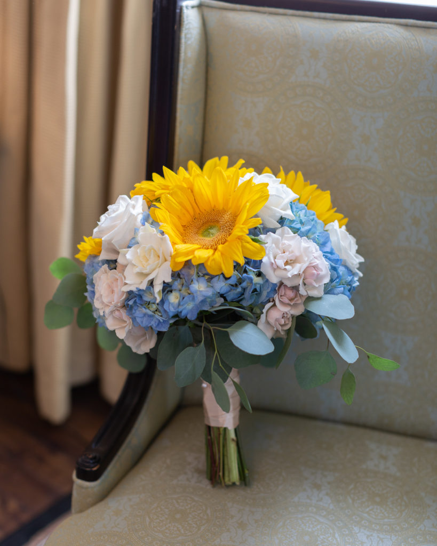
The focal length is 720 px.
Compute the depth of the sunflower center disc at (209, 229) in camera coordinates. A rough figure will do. 0.78 meters.
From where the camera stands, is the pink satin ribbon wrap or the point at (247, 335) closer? The point at (247, 335).
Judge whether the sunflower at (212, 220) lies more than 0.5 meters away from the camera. Yes.
